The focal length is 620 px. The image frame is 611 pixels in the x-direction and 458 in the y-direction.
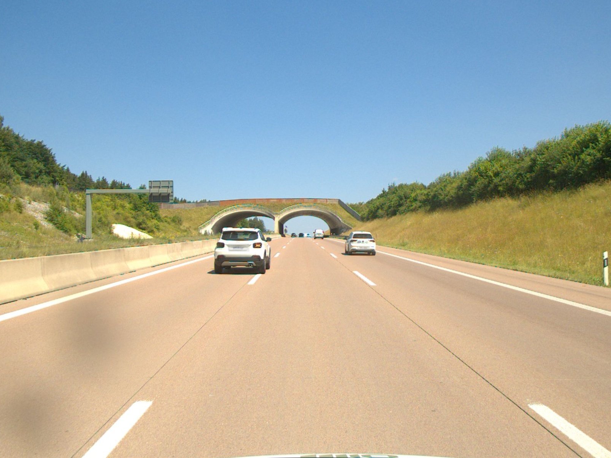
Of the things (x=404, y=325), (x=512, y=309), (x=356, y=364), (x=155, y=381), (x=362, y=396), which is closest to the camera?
(x=362, y=396)

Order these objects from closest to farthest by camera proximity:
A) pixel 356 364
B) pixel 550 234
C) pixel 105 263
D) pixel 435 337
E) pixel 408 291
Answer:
pixel 356 364 < pixel 435 337 < pixel 408 291 < pixel 105 263 < pixel 550 234

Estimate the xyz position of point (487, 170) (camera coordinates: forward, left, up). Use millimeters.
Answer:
(68586, -20409, 6305)

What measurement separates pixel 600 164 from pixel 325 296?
112 feet

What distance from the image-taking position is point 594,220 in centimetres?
3224

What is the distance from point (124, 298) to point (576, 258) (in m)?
20.5

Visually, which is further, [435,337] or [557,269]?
[557,269]

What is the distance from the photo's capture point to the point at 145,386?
607cm

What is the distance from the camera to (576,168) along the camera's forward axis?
44301 millimetres

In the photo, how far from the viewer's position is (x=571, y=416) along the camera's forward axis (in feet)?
16.9

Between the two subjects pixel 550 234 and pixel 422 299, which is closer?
pixel 422 299

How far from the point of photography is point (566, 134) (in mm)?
55895

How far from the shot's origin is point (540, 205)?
142 feet

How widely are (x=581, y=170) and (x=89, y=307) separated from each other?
3988 cm

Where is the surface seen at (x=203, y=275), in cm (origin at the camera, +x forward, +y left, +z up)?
(2016, 332, -146)

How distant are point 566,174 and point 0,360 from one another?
1776 inches

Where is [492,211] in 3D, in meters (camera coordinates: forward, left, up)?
(54.96, -16.78, 1.48)

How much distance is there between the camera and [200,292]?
15.0 meters

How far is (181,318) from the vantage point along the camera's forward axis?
1073 centimetres

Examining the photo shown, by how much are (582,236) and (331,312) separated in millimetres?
22470

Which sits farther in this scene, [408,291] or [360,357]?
[408,291]

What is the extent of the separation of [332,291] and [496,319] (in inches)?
211

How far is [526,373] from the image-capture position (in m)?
6.68
